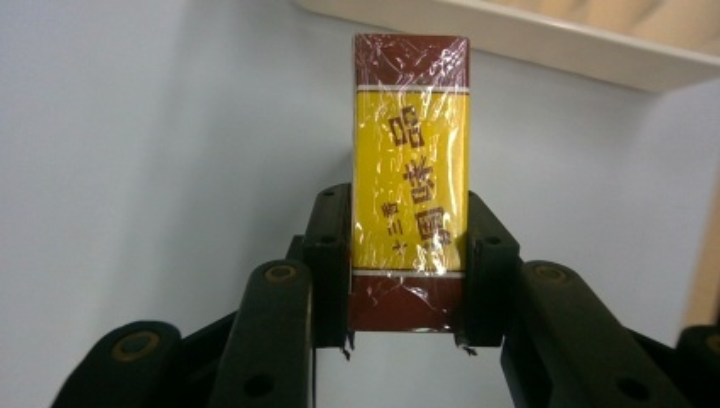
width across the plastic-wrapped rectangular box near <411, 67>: 25 millimetres
